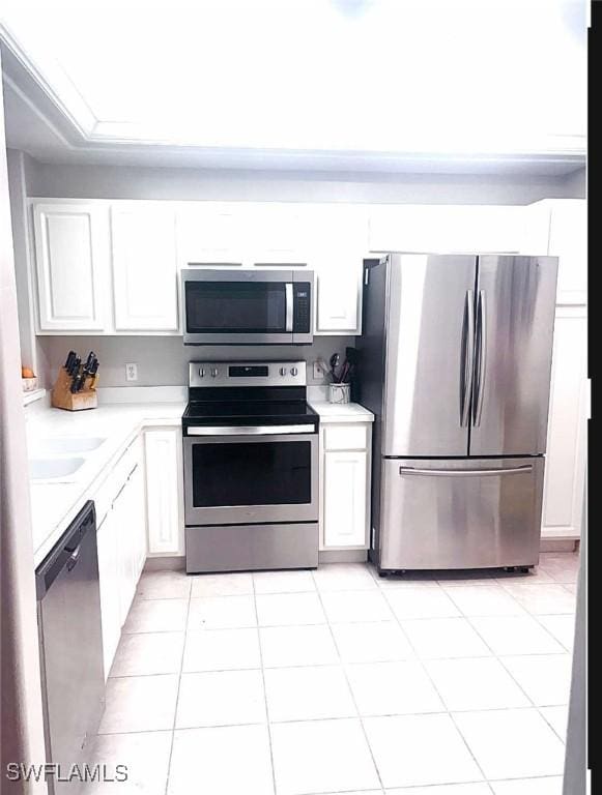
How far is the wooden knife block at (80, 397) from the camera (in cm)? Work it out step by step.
Edge pixels: (50, 392), (97, 392)
Physical size ≈ 27.1 cm
Apparent size = 97 - 50 = 47 px
Focal length ≈ 540 px
Distance from the camera = focal length * physical size / apparent size = 540 * 27.1 / 47 = 311.4 cm
